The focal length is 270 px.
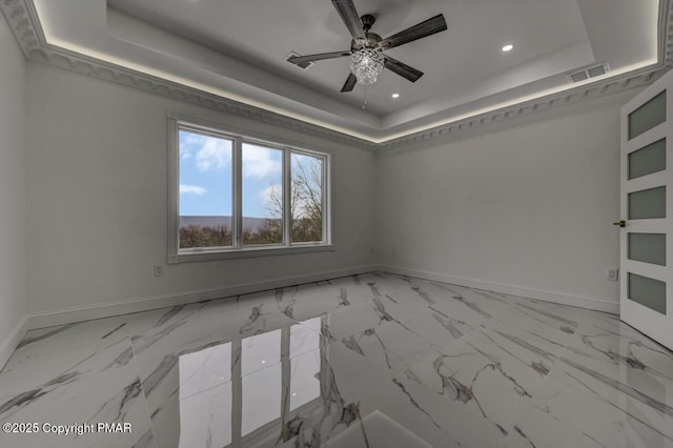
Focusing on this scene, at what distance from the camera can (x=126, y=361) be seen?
1.95 m

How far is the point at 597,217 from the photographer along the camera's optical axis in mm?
3127

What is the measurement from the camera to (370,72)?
2.52 m

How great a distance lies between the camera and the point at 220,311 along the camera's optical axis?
3.05 meters

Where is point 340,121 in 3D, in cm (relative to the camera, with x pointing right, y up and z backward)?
(6, 169, -447)

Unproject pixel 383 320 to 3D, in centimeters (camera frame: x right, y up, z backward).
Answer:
(48, -99, -279)

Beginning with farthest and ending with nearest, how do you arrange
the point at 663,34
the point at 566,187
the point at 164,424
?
the point at 566,187, the point at 663,34, the point at 164,424

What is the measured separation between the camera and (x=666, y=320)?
2162 millimetres

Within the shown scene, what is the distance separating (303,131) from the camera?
4457mm

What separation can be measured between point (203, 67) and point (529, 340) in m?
4.13

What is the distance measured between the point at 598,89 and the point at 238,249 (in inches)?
190

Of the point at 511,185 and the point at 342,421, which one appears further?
the point at 511,185

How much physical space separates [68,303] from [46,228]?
75 cm

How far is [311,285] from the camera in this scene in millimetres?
4324

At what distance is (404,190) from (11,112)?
15.8ft

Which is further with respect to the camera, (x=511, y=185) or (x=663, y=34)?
(x=511, y=185)

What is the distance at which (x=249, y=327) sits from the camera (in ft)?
8.54

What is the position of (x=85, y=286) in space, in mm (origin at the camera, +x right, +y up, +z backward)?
(-2517, -628, -2717)

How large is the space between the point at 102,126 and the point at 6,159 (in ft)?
3.18

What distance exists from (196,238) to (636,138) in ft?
15.9

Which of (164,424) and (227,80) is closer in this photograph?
(164,424)

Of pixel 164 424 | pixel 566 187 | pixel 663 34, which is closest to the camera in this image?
pixel 164 424

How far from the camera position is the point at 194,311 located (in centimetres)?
304
